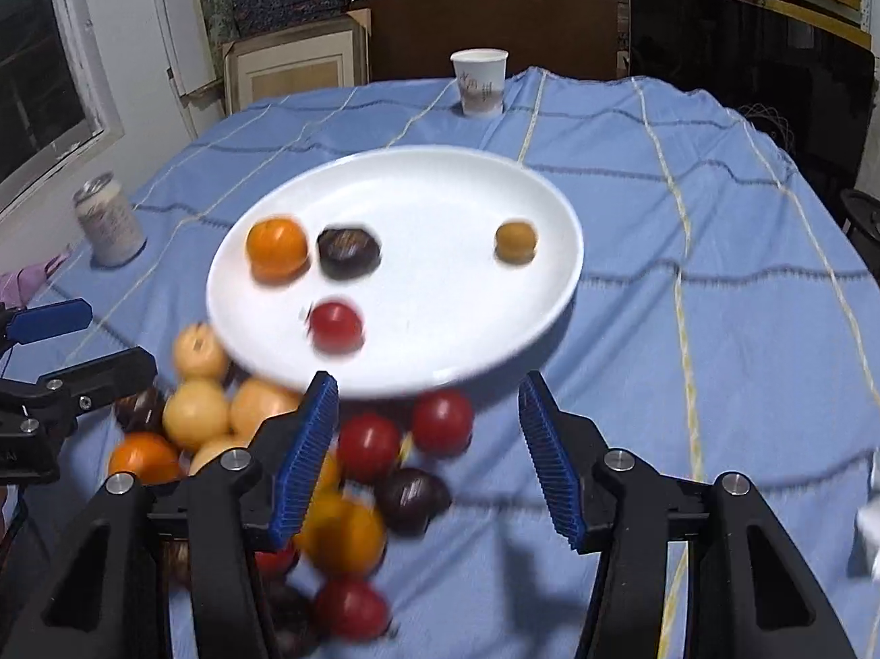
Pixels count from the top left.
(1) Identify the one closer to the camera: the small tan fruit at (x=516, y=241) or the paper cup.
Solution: the small tan fruit
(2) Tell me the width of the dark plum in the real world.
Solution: 4.2 cm
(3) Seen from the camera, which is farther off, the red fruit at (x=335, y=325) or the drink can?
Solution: the drink can
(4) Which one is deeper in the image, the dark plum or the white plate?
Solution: the white plate
